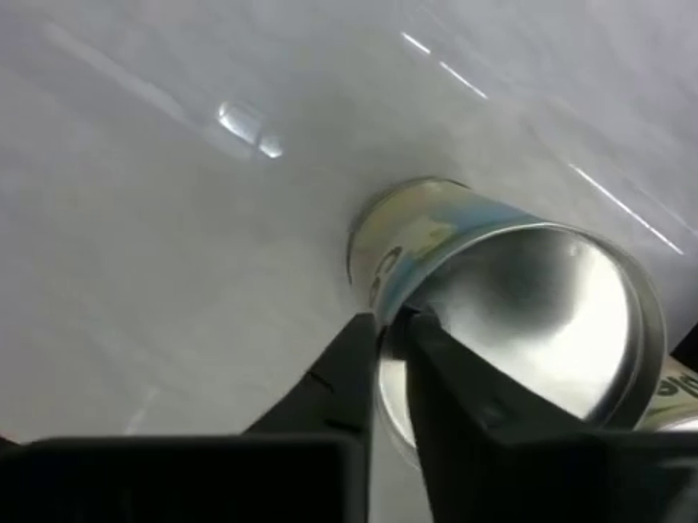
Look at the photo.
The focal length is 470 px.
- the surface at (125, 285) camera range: 0.18 m
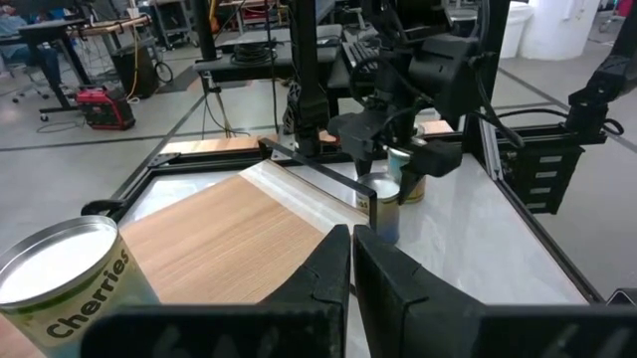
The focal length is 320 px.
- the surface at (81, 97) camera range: 3.13 m
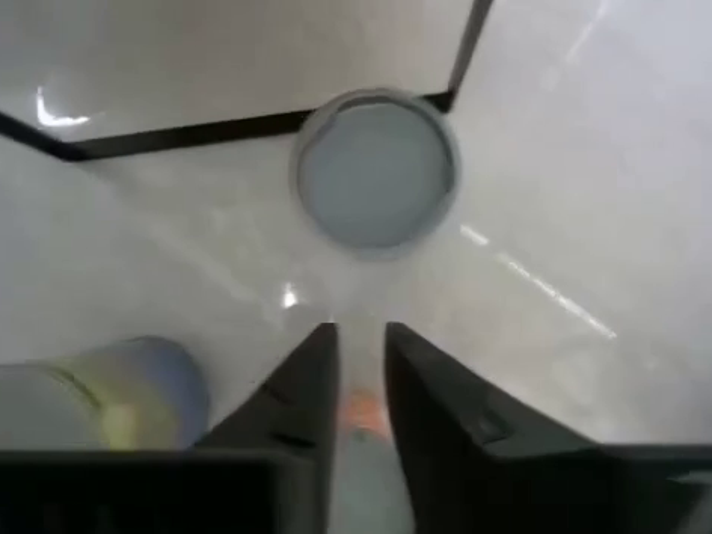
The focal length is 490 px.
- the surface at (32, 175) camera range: 0.25 m
